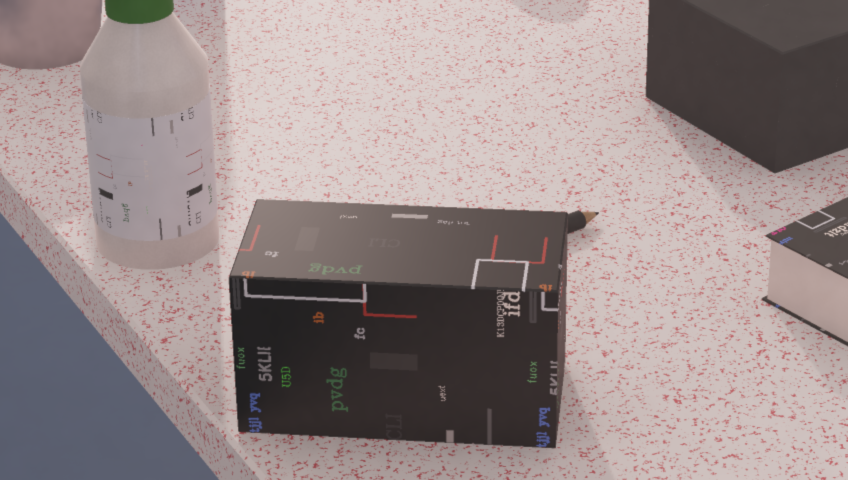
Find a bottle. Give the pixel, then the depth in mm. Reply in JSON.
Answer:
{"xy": [149, 138], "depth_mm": 1052}

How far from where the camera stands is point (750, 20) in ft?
3.788

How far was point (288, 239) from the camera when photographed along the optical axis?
958mm

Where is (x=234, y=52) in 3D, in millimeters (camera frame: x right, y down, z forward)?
(-101, -100, 1282)

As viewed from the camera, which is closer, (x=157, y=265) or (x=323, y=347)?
(x=323, y=347)

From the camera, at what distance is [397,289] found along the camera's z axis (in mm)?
928

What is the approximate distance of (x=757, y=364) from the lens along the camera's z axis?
1.009 meters

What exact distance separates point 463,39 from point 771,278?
305 mm

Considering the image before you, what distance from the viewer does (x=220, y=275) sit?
42.48 inches

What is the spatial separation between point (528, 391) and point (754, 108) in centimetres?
26.9

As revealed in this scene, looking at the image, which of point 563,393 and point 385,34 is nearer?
point 563,393

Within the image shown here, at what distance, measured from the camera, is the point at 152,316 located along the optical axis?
3.442 feet

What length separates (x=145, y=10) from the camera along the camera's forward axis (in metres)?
1.036

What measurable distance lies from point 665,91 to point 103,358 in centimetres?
135.2

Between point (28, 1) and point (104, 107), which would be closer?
point (104, 107)

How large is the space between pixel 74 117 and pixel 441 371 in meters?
0.349

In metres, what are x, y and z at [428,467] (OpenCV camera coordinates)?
(0.002, 0.090, 0.947)

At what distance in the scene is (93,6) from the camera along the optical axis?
126.6 cm
